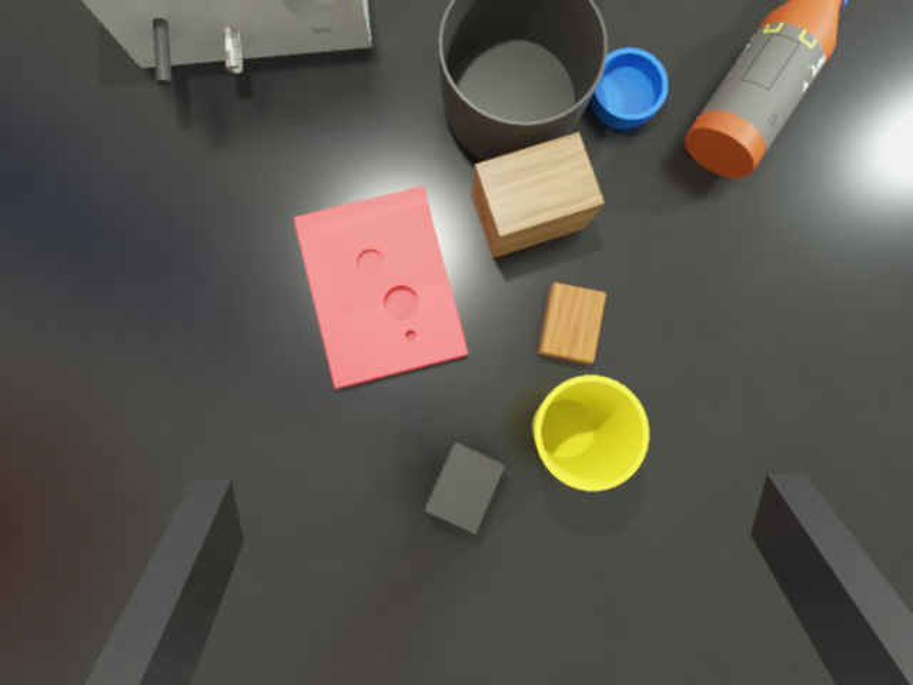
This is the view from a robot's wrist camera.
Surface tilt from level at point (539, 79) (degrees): 0°
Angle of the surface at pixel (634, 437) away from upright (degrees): 7°
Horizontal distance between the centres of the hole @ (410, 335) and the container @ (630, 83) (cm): 24 centimeters
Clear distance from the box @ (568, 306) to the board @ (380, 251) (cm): 5 centimeters
